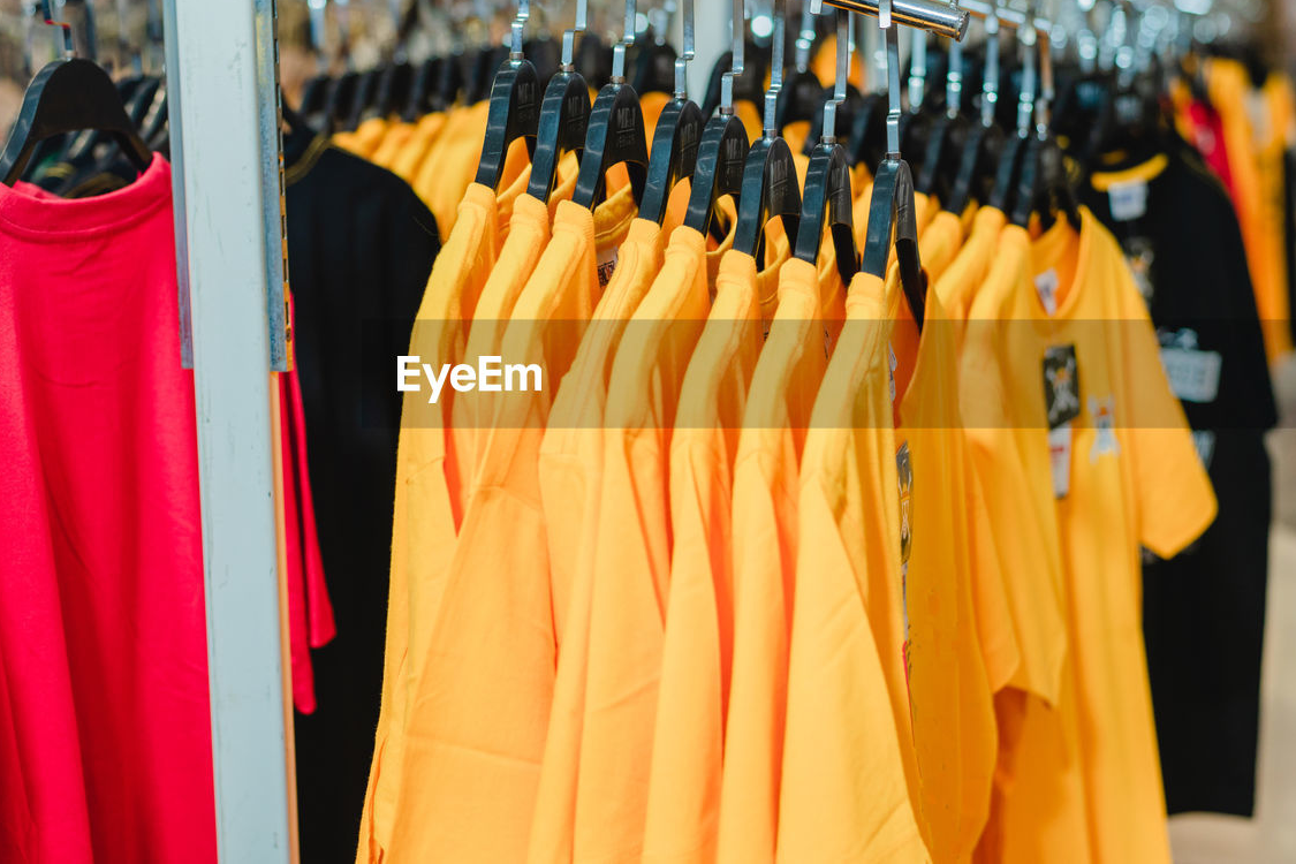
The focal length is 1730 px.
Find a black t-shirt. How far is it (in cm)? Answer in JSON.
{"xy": [350, 447], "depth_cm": 146.7}
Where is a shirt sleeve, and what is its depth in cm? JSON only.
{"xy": [1160, 440], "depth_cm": 152.4}
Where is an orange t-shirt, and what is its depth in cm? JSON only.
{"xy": [423, 505], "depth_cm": 113.0}
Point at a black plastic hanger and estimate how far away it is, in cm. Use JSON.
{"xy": [896, 176], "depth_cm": 119.3}
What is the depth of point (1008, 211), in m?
1.474
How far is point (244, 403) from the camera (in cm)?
109.6
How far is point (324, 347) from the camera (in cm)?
147.3
